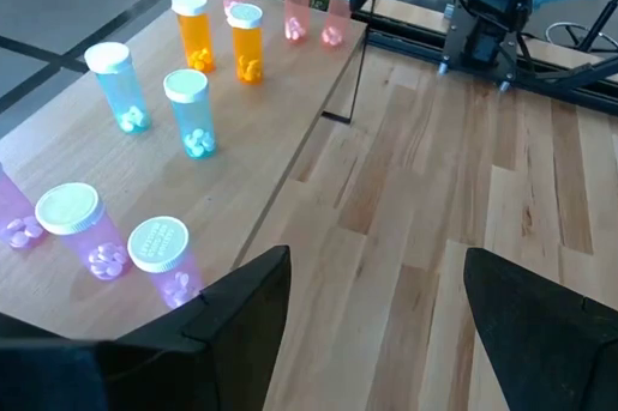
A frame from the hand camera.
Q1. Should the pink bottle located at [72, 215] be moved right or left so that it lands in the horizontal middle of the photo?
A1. right

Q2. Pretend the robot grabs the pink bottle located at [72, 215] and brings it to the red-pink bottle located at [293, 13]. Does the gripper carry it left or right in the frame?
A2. right

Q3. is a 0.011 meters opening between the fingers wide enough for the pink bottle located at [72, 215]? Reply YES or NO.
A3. NO.

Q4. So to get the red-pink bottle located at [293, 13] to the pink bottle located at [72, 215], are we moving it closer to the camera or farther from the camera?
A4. closer

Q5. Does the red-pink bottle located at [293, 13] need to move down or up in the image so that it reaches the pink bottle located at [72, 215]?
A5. down

